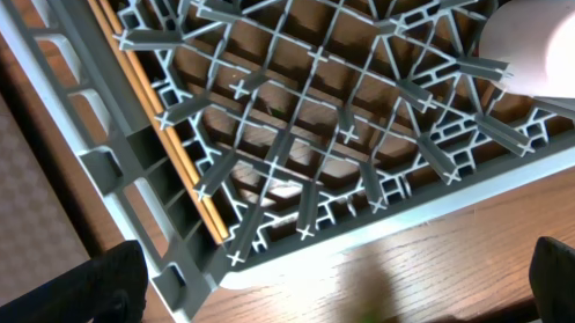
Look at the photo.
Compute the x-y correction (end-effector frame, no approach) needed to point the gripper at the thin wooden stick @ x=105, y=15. 18.3 cm to the left; 3.5 cm up
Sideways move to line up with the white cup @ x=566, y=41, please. 13.0 cm to the right
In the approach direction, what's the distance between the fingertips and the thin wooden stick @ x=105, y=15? 22.8 cm
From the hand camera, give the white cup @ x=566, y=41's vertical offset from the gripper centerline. 3.1 cm up
